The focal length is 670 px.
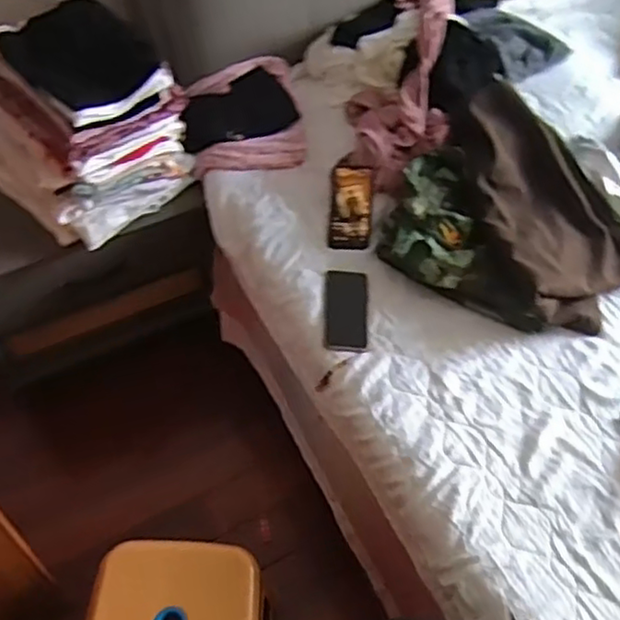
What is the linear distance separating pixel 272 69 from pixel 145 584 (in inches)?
39.00

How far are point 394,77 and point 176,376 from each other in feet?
2.904

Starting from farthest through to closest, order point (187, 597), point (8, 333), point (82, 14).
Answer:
1. point (8, 333)
2. point (82, 14)
3. point (187, 597)

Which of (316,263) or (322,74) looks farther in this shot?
(322,74)

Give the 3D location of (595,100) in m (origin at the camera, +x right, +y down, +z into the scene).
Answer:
(0.609, -0.445, 1.457)

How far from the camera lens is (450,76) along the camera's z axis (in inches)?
51.30

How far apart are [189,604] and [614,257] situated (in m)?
0.939

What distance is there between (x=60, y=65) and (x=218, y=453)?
1.002m

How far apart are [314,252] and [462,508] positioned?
1.704 feet

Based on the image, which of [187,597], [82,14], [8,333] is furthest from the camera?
[8,333]

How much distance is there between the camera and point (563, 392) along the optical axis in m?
1.082

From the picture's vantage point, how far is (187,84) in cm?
131.8

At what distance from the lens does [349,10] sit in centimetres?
140.2

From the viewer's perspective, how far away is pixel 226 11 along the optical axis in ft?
4.152

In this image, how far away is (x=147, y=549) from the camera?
1011 mm

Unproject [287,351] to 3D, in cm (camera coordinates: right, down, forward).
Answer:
(-3.9, 7.4, 118.3)

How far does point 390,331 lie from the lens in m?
1.136

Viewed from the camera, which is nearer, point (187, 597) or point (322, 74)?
point (187, 597)

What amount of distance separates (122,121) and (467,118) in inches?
24.64

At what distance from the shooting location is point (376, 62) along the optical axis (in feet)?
4.393

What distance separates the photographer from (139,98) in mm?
1154

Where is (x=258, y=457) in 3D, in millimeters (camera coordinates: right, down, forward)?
(-136, 390, 1754)

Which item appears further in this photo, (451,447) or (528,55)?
(528,55)
